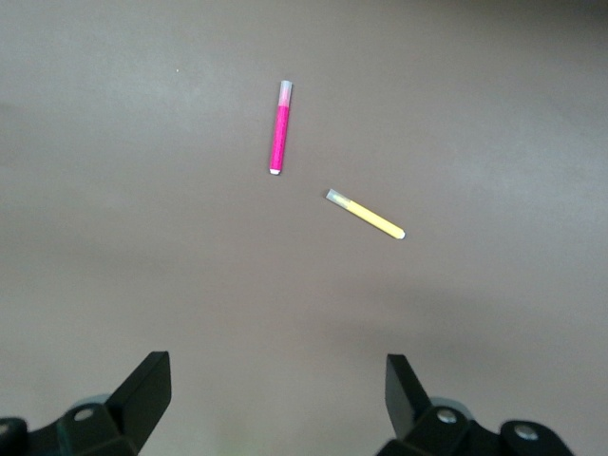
What's the depth to the spot at pixel (536, 104) in cm? A rough figure will do. Digits only.

54

What distance is the spot at pixel (33, 418) from the camera at in cm? A rough figure will do. Digits only.

62

How far off is the spot at pixel (138, 344) from whoever took this picture in cm? A rough figure will do. Digits only.

60

Where along the depth axis is the spot at pixel (163, 202), counting from the camera in cm? A rough figure will do. Digits only.

56

What's the depth of the spot at pixel (380, 363) in this frame in cm? A rough figure will do. Digits only.

60

